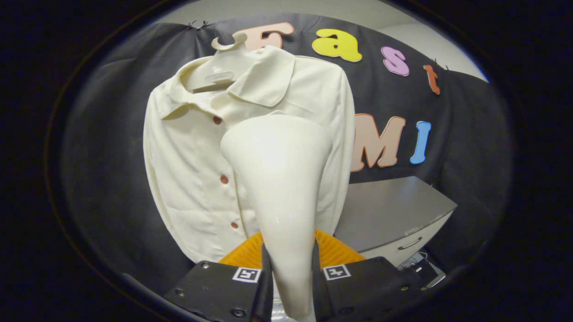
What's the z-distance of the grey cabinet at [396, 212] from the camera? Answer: Approximately 37.1 centimeters
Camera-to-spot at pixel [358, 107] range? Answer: Approximately 52.9 centimeters
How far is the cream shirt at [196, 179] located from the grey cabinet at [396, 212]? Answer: Approximately 56.2 centimeters
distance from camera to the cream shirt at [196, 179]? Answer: Approximately 21.1 centimeters
